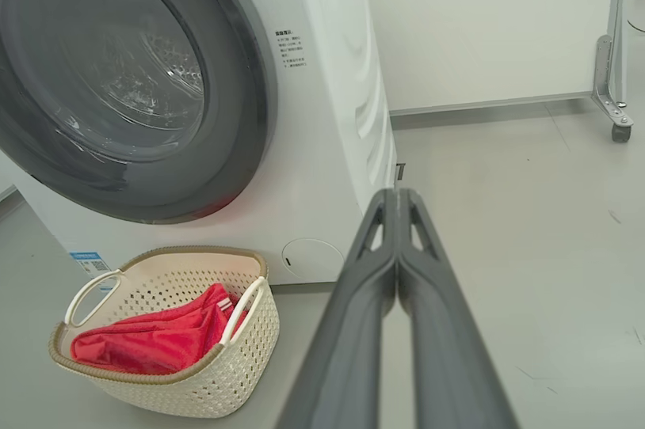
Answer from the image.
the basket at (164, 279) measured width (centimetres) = 33
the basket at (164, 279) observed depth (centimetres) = 71
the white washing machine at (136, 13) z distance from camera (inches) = 20
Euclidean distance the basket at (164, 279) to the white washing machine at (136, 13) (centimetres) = 45
